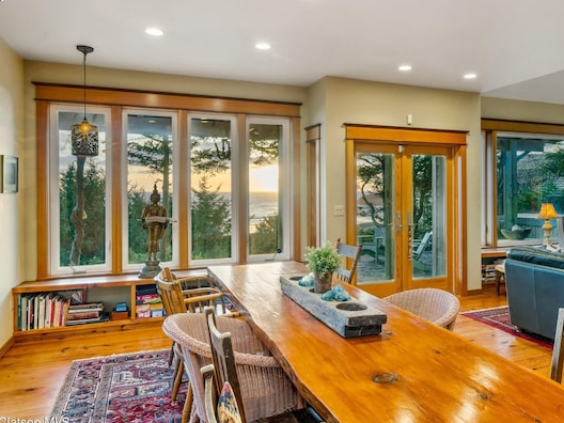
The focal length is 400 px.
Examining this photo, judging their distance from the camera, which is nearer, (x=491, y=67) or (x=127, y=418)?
(x=127, y=418)

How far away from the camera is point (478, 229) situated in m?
5.36

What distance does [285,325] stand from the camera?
5.80 feet

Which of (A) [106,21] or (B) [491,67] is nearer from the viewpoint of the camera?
(A) [106,21]

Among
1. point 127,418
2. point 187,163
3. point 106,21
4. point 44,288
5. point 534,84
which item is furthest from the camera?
point 534,84

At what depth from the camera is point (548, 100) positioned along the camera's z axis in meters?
6.37

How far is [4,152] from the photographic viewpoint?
3659 millimetres

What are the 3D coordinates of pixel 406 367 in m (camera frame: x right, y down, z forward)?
(0.42, 0.52, 1.31)

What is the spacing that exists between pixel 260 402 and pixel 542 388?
1.01 m

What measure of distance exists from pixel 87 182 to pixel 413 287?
13.6 feet

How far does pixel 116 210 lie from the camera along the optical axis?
4471 mm

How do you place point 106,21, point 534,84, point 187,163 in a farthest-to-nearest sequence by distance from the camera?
point 534,84 > point 187,163 > point 106,21

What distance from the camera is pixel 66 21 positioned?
10.8 feet

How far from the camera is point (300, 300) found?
6.82 feet

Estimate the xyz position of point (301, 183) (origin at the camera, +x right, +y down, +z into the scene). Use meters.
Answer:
(0.26, -0.36, 5.08)

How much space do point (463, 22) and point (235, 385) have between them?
131 inches

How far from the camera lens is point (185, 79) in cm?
469

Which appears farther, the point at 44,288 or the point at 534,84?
the point at 534,84

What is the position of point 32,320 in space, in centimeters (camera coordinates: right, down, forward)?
(-241, 106, 396)

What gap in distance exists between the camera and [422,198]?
5.29 meters

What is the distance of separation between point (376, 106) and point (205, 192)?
2332 millimetres

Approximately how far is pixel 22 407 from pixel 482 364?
2.82m

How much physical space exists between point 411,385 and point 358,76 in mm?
4076
